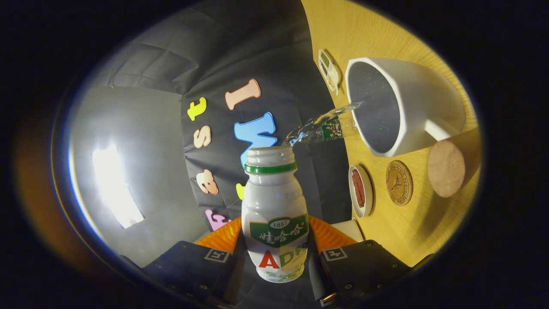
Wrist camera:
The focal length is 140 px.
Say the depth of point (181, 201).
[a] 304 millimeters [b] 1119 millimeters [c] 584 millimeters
[b] 1119 millimeters

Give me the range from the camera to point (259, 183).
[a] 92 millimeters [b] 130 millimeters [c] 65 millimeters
[a] 92 millimeters

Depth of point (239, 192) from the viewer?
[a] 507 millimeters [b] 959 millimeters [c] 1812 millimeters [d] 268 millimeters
[b] 959 millimeters

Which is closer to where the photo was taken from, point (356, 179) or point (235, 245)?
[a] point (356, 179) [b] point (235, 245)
[b] point (235, 245)

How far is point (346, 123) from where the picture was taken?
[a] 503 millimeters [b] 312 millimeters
[b] 312 millimeters

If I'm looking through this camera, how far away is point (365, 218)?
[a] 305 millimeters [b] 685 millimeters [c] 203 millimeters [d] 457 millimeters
[a] 305 millimeters

